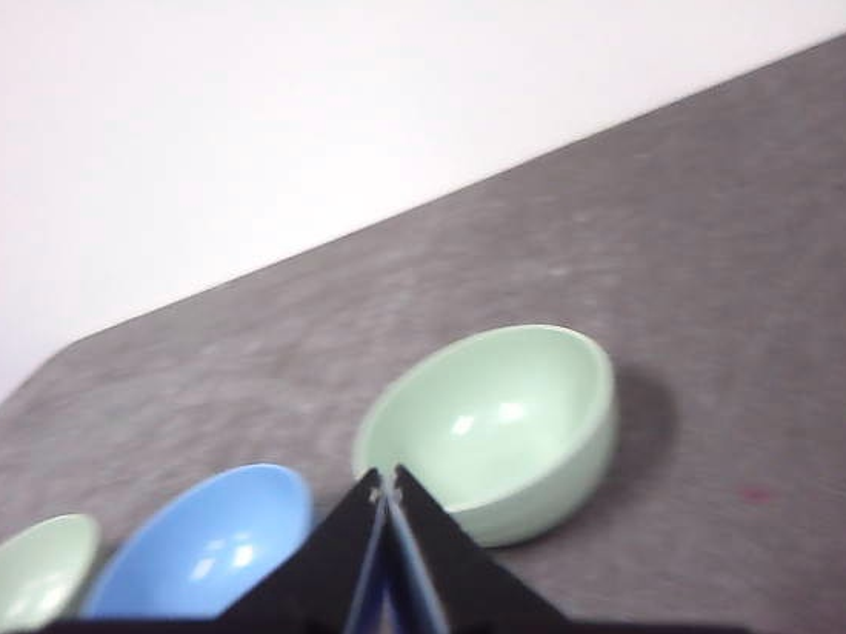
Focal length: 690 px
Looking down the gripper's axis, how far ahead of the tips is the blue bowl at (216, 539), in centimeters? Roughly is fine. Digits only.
24
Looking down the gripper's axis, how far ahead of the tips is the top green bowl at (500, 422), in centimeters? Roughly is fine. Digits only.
25
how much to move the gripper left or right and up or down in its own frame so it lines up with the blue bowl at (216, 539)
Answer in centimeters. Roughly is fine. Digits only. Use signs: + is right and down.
(-10, 19)
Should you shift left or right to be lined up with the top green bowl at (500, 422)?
right
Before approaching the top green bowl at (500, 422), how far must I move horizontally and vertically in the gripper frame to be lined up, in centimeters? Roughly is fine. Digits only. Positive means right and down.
(7, 11)
